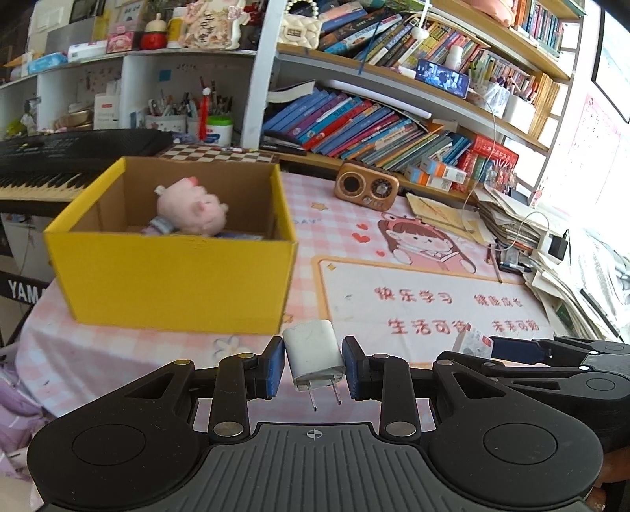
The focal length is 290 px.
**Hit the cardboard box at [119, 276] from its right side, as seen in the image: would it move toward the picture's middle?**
no

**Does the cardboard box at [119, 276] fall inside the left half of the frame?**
yes

